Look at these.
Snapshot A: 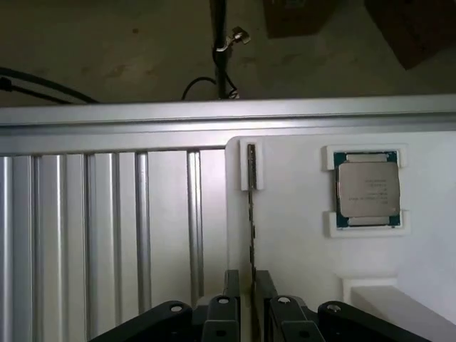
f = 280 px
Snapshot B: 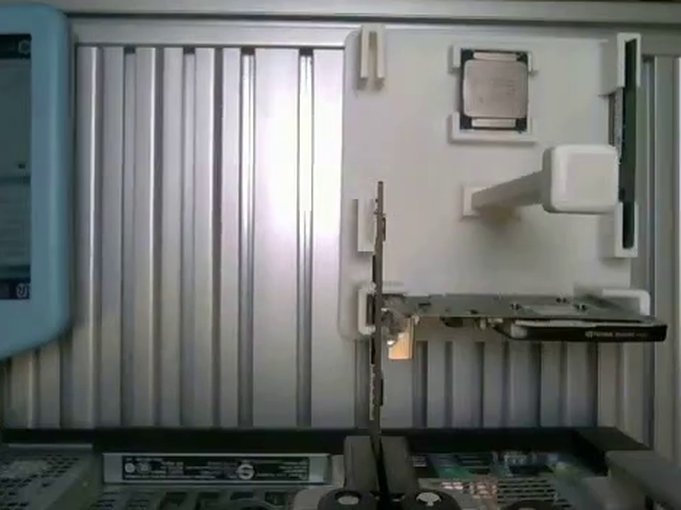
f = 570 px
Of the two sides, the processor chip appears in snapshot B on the right.
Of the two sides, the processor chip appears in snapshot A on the right.
